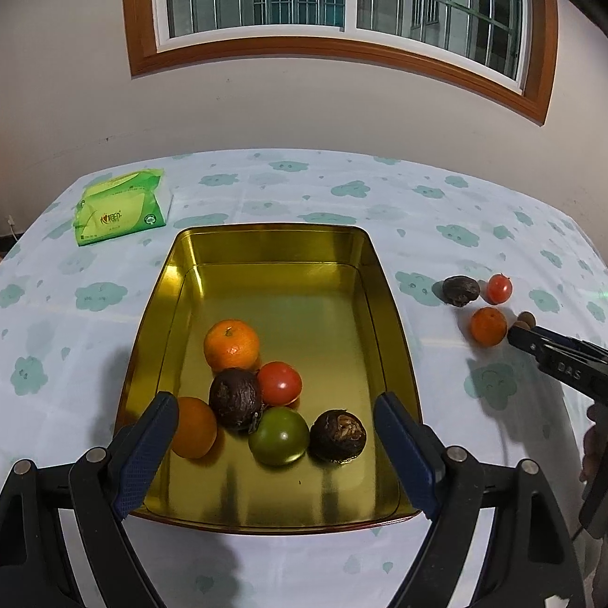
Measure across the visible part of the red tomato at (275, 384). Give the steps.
Real span: about 2.7 cm
Edges: (260, 388), (300, 378)
Span in the image = sqrt((300 - 260)^2 + (388 - 378)^2) = 41 px
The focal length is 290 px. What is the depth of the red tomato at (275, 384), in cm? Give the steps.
Depth = focal length * real span / span in the image = 290 * 2.7 / 41 = 19.1 cm
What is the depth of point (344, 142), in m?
0.844
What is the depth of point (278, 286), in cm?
27.0
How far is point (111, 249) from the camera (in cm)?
31.9
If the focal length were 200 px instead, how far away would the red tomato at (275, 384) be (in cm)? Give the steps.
Depth = focal length * real span / span in the image = 200 * 2.7 / 41 = 13.2 cm
